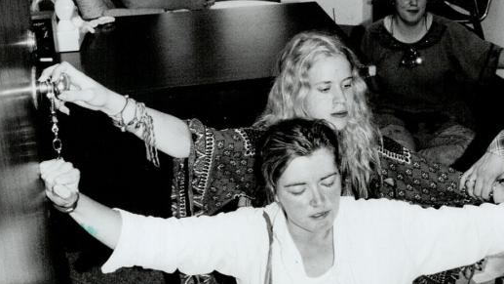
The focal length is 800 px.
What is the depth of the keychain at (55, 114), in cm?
180.0
